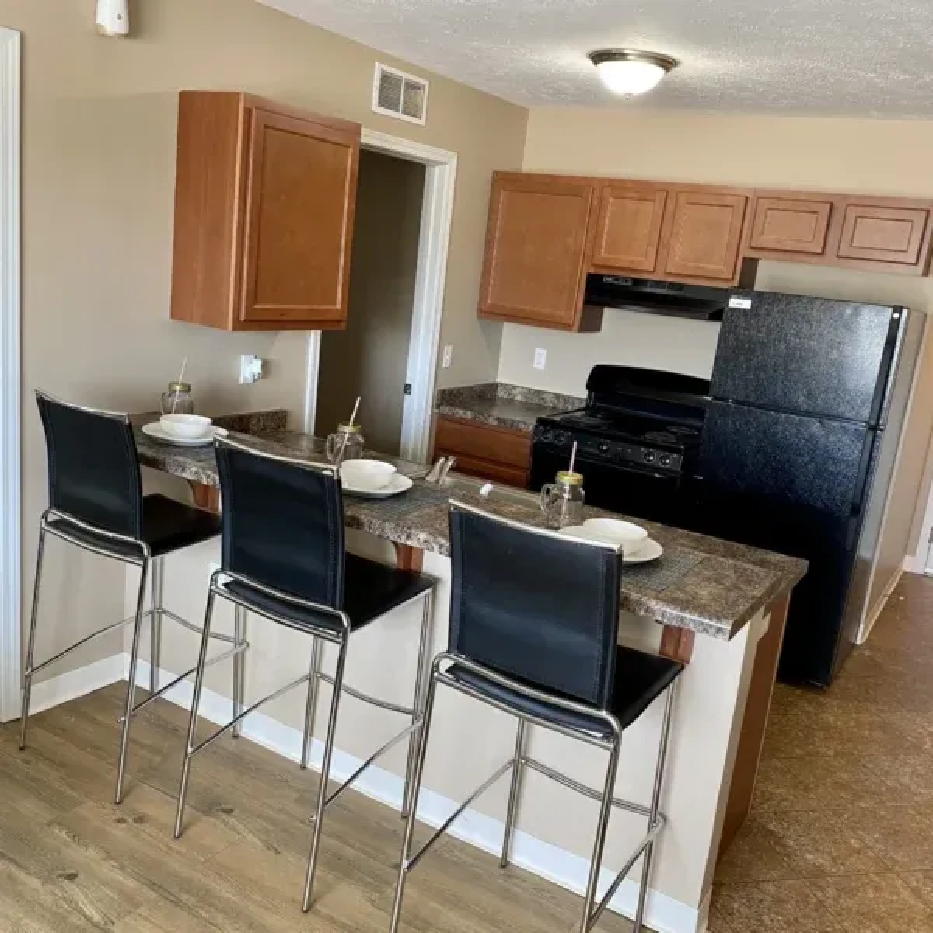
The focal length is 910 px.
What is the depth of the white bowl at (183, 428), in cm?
281.4
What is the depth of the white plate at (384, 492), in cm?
247.0
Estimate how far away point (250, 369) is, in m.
3.451
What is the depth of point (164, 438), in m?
2.795
